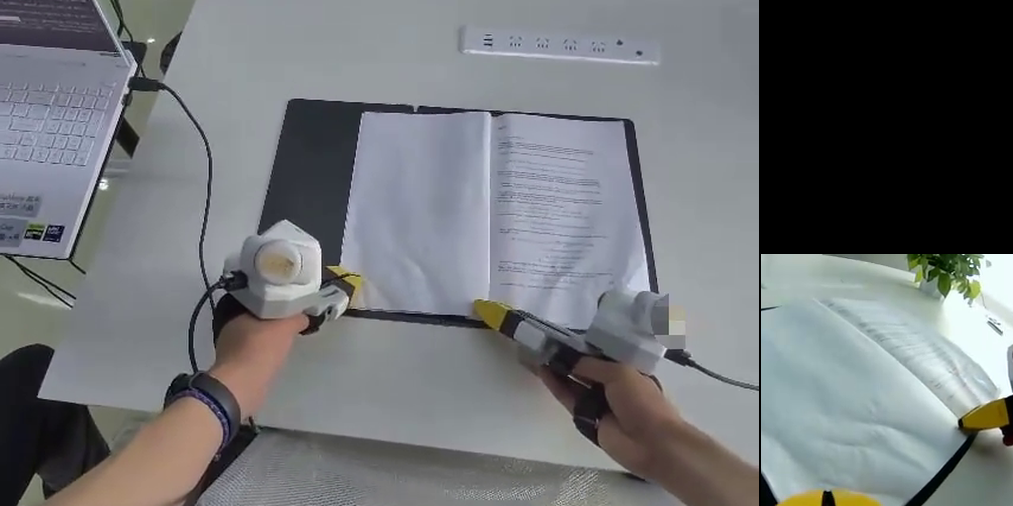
Distance of the blank page @ [815, 394] from the lens?
=> It's roughly 17.2 centimetres from the lens.
how far away is the point at [963, 454] from the camera in this shot
=> Maybe 19.1 centimetres.
I want to know how far the point at [768, 313] is from the camera.
=> 25.5 centimetres, roughly.
Need to know the nearer one: the point at [844, 462] or the point at [763, 386].
=> The point at [844, 462] is closer to the camera.
Depth order question: does the point at [836, 258] come after the point at [1000, 341] going away from the camera?
=> yes
Checking: how far is the point at [1000, 341] from the blank page @ [815, 394]?
=> Just about 79.0 centimetres.
